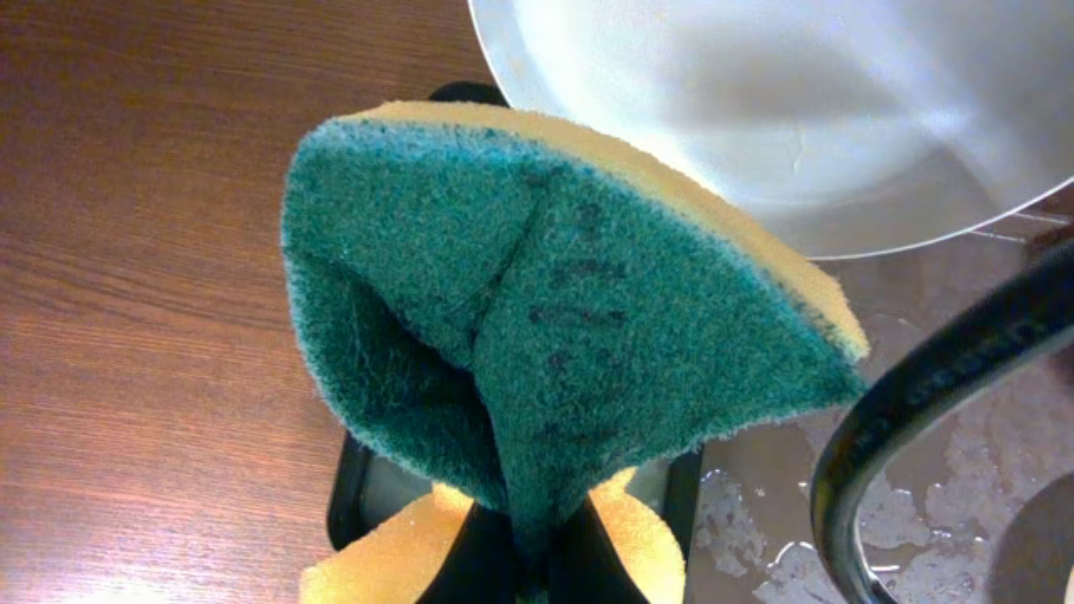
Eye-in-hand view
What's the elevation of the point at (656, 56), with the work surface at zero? 0.155 metres
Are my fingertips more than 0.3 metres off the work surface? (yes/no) no
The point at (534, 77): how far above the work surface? 0.148 metres
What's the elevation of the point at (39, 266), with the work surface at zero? 0.000 metres
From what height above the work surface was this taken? 0.330 metres
